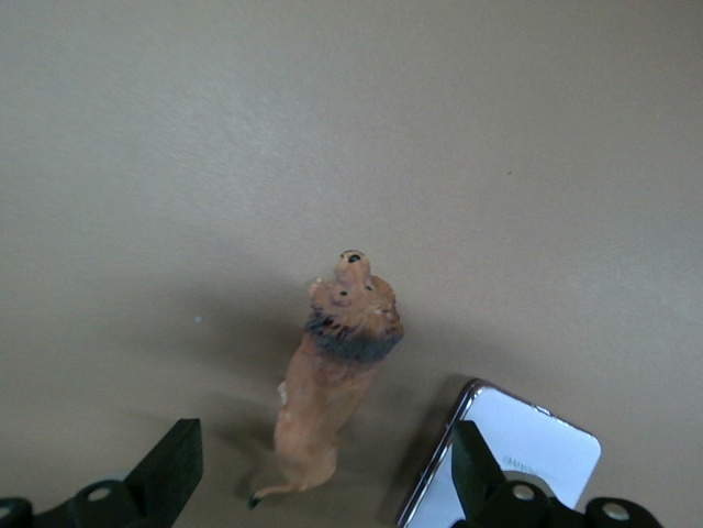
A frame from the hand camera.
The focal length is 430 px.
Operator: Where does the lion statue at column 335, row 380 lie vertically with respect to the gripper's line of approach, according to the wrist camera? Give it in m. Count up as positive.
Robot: 0.022
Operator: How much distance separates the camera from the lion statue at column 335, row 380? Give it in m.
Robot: 0.156
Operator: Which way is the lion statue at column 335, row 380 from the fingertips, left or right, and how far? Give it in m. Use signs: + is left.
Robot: -0.003
